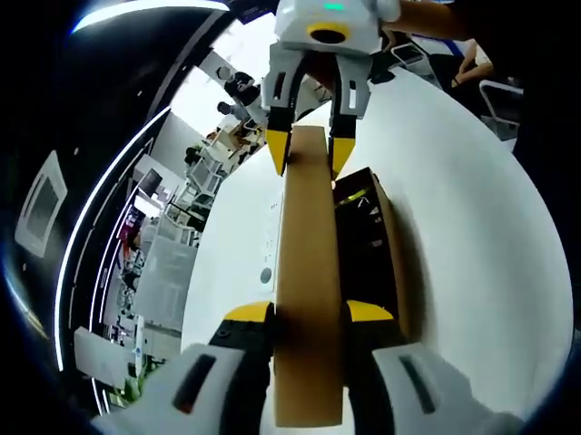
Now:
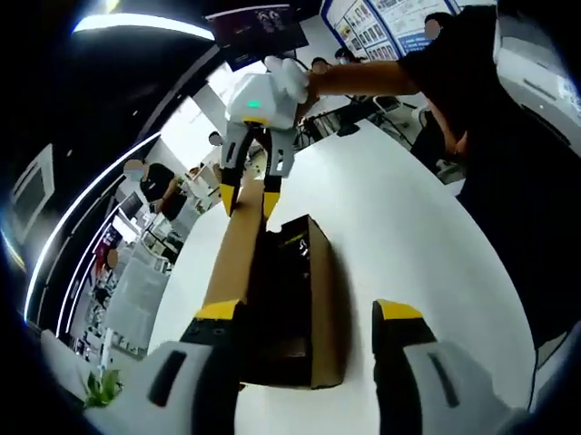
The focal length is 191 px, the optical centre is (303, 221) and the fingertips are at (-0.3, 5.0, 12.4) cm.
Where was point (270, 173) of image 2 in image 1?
[342, 112]
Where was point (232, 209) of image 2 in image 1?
[285, 164]
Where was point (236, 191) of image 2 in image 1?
[289, 140]
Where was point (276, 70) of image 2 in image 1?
out of view
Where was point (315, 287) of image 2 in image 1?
[392, 255]
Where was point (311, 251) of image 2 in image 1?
[382, 211]
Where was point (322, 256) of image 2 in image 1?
[389, 217]
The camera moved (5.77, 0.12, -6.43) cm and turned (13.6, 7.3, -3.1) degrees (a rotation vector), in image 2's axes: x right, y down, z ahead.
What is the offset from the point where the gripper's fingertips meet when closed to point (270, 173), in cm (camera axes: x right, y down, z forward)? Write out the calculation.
Match in image 1: (342, 112)
Lens distortion: too large to triangulate
Depth by eye ≈ 23.5 cm
Right of the camera ≈ -4.2 cm
Down from the camera ≈ -6.0 cm
Offset = (right, down, depth) - fingertips = (-4.2, -6.0, 23.5) - (-0.3, 5.0, 12.4) = (-3.9, -11.0, 11.1) cm
Is that point where the fingertips would close? no
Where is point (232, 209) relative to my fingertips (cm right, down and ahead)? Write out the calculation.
Match in image 1: (285, 164)
Lens distortion: too large to triangulate
Depth by eye ≈ 25.6 cm
Right of the camera ≈ -10.0 cm
Down from the camera ≈ -1.6 cm
Offset = (right, down, depth) - fingertips = (-10.0, -1.6, 25.6) - (-0.3, 5.0, 12.4) = (-9.7, -6.6, 13.2) cm
Is that point where the fingertips would close? no
